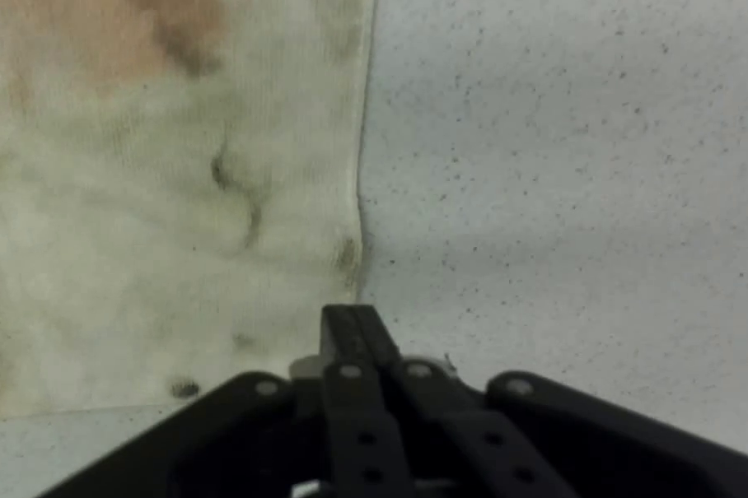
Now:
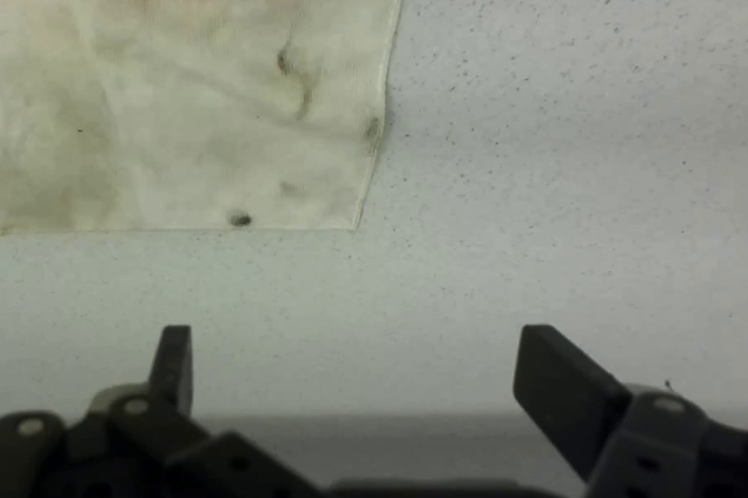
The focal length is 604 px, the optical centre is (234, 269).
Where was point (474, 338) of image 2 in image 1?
out of view
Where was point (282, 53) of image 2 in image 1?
[216, 161]
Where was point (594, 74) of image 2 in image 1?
[618, 168]
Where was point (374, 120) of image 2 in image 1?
[348, 243]
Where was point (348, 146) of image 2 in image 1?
[317, 280]
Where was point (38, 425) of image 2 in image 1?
on the gripper
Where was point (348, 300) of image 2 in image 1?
hidden
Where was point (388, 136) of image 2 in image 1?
[368, 264]
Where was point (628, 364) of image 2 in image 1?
out of view
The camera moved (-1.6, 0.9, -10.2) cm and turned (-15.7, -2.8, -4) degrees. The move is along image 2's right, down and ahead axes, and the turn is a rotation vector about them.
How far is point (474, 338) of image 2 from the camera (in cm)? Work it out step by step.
Match in image 1: out of view, so can't triangulate
Depth ≈ 52.2 cm
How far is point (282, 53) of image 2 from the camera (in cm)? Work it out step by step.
Match in image 1: (216, 161)
Lens distortion: small
Without the rotation = (216, 161) rotated by (15.7, 2.8, 4) degrees = (260, -23)
Parallax in y = -23 − 53 = -76 px
Pixels from centre = -23 − 269 = -292 px
Depth = (focal length × move down − pixels from centre × move ahead) / parallax = (604 × 0.9 − (-292) × (-10.2)) / (-76) = (543.6 − 2978.4) / (-76) = -2434.8 / (-76) = 32.0 cm
